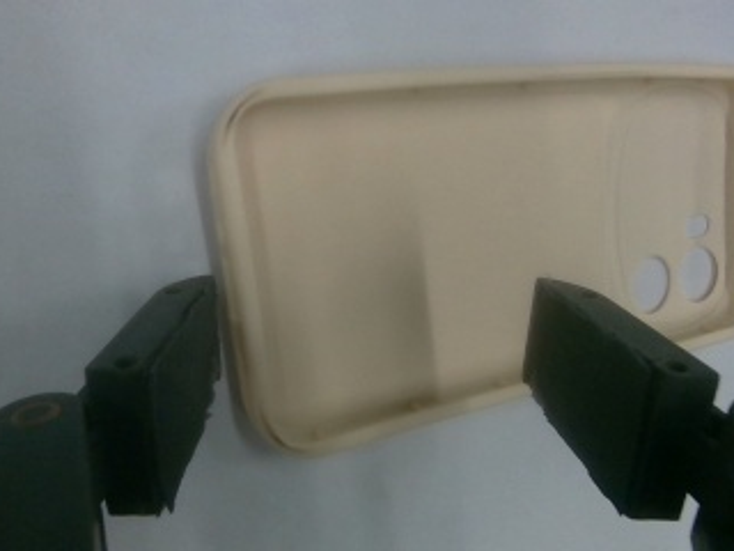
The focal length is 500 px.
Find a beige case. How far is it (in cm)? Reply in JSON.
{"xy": [420, 189], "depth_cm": 12.3}
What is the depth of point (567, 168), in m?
0.138
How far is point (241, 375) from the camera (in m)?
0.111
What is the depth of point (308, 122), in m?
0.112
